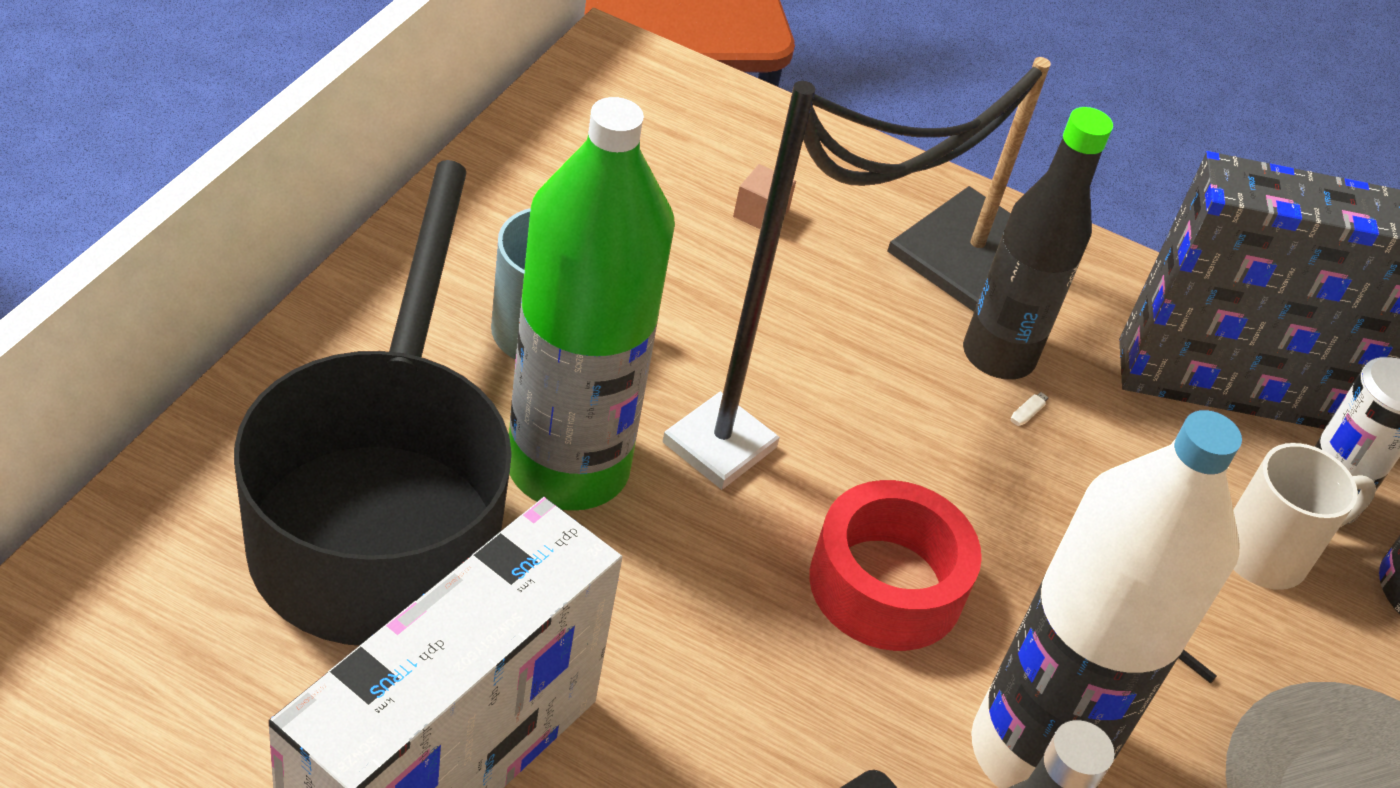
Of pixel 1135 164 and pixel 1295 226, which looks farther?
pixel 1135 164

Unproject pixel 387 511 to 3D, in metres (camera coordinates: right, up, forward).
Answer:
(-0.210, -0.079, 1.153)

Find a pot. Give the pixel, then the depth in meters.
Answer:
(372, 466), 1.177 meters

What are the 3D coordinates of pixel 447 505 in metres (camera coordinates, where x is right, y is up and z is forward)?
(-0.171, -0.076, 1.164)

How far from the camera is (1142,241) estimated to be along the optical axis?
107.47 inches

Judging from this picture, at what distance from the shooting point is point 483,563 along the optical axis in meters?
0.952

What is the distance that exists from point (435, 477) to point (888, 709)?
34.4 centimetres

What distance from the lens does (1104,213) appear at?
2763 millimetres

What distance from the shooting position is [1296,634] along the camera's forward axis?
120.1 cm

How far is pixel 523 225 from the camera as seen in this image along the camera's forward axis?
1.255 metres

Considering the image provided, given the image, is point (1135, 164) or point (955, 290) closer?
point (955, 290)

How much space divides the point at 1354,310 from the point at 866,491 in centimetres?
39.5

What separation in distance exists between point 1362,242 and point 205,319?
2.680ft

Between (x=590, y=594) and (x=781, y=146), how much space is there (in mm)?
292

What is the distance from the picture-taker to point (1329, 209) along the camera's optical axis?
1210mm

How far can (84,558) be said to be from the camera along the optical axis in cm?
109.8

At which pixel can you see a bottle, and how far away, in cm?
[589, 315], 104.2 cm

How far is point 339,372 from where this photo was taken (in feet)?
3.699

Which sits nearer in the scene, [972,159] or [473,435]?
[473,435]
